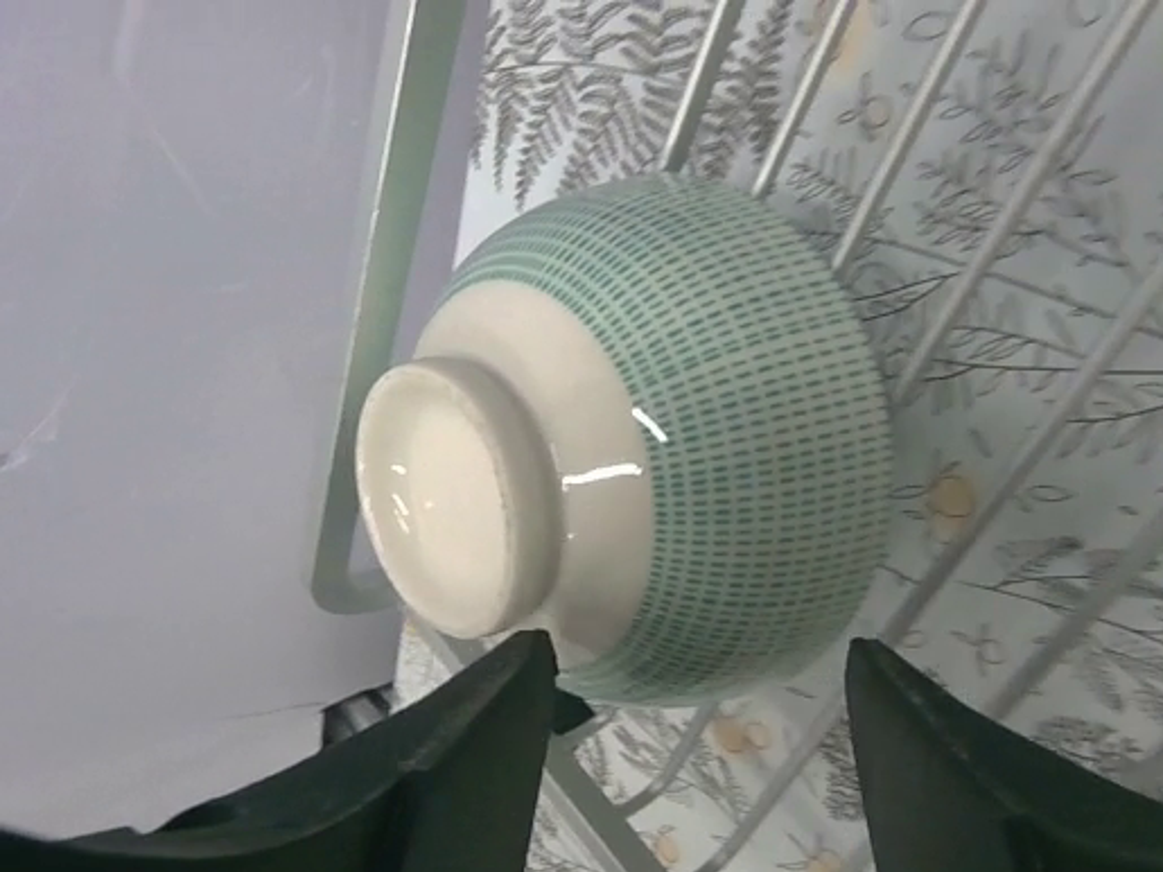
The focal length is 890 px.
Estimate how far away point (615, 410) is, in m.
0.139
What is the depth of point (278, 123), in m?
0.273
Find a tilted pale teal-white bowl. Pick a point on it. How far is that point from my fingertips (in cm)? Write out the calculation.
Where the fingertips would meet: at (696, 658), depth ≈ 14.9 cm
Tilted pale teal-white bowl: at (678, 430), depth ≈ 13.8 cm
Ahead = object depth − fingertip depth = 13.8 − 14.9 = -1.1 cm
Right of the fingertips ≈ -0.3 cm
Down from the fingertips ≈ -3.7 cm
Straight-line distance = √(ahead² + right² + down²) = √((-1.1)² + (-0.3)² + (-3.7)²) = 3.9 cm
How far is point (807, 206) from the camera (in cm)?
20.8
